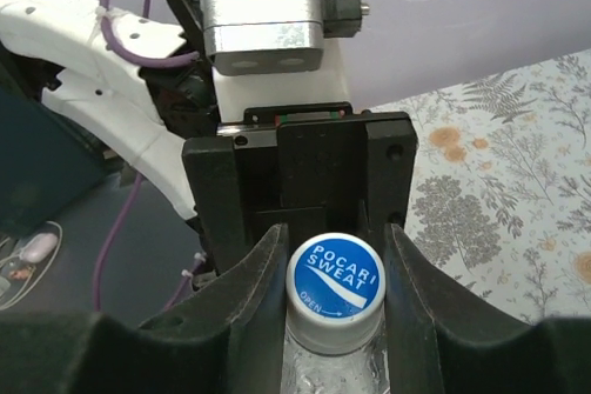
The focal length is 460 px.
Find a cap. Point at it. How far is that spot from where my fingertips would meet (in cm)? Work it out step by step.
Where the fingertips would meet: at (339, 235), depth ~ 14.9 cm
Cap: at (336, 273), depth ~ 13.0 cm
Ahead = object depth - fingertip depth = 13.0 - 14.9 = -1.9 cm
Right of the fingertips ~ -0.1 cm
Down from the fingertips ~ 0.8 cm
Total distance = sqrt(ahead**2 + right**2 + down**2) = sqrt((-1.9)**2 + (-0.1)**2 + 0.8**2) = 2.1 cm
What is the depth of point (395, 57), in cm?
76.0
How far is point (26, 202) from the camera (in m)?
0.791
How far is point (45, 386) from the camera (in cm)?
3.1
